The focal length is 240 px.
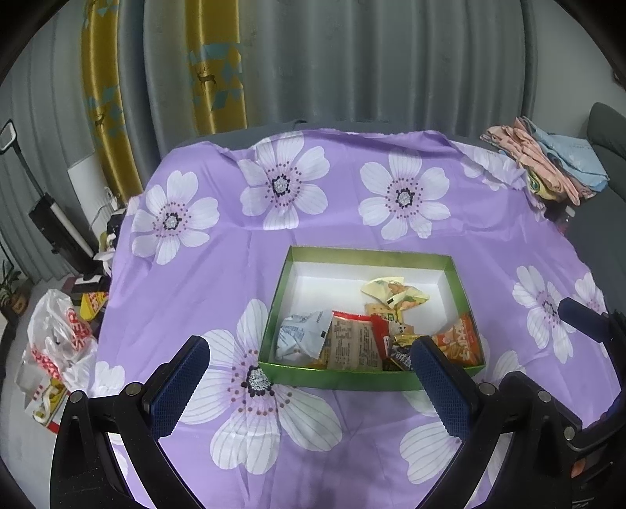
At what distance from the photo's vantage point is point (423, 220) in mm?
518

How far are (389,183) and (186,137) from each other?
32.11 inches

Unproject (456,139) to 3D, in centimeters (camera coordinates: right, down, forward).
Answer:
(41.2, -36.4, 52.4)

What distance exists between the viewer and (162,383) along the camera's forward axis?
2.62 inches

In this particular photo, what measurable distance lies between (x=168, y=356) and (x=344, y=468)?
28.8 cm

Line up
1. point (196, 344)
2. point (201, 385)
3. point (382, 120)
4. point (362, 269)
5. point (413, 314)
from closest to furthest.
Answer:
point (196, 344) → point (201, 385) → point (413, 314) → point (362, 269) → point (382, 120)

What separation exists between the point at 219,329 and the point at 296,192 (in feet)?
1.126

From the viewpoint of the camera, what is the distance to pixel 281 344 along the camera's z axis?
300 millimetres

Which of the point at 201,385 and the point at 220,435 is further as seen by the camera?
the point at 201,385

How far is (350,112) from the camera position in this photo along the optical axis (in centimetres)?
78.3

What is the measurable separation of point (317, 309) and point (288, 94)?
2.624 ft

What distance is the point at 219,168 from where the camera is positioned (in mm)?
492

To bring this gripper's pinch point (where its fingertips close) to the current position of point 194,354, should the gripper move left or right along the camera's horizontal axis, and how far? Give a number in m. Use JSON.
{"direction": "left", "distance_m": 0.050}

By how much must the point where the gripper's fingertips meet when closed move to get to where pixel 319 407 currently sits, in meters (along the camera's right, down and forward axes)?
(0.010, 0.138, 0.131)

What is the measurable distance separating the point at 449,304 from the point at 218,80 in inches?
37.92

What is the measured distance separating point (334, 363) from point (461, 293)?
0.680ft

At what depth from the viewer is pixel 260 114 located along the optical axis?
78.6 centimetres

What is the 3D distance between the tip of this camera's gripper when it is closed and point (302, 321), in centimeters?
17.4

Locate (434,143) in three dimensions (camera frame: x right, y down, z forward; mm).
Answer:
(294, -296, 467)

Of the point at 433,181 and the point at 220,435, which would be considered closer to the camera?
the point at 220,435

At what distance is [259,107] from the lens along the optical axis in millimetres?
767

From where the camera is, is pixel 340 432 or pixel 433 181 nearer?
pixel 340 432

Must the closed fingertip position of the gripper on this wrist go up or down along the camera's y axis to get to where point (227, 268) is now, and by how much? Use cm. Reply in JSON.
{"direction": "up", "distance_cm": 3.3}

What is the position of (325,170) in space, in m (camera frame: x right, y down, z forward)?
(0.033, -0.218, 0.513)

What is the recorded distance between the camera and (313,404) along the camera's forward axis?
0.869ft

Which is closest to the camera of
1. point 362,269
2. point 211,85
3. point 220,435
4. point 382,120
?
point 220,435

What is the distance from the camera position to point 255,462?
0.207 metres
